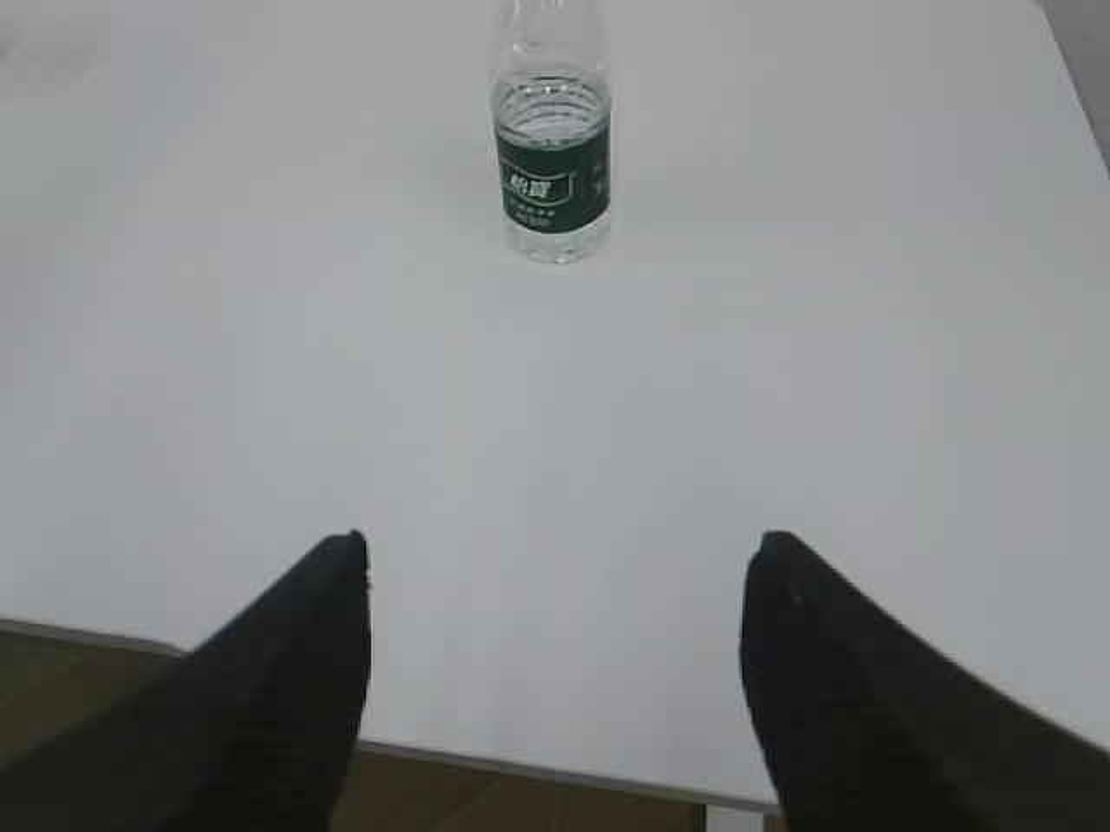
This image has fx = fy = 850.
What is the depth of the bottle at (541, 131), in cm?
41.7
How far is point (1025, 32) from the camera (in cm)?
60.8
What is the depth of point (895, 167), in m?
0.517
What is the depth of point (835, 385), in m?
0.415
